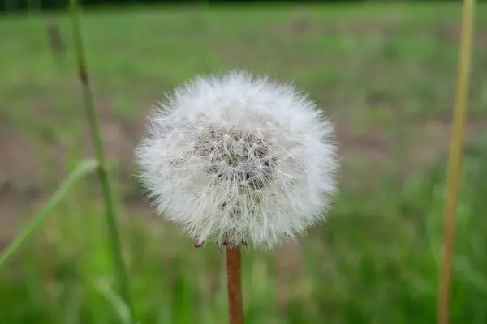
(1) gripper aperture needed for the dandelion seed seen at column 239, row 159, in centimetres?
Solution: approx. 4.4 cm
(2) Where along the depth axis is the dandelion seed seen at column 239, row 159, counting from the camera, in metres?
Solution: approx. 0.227 m
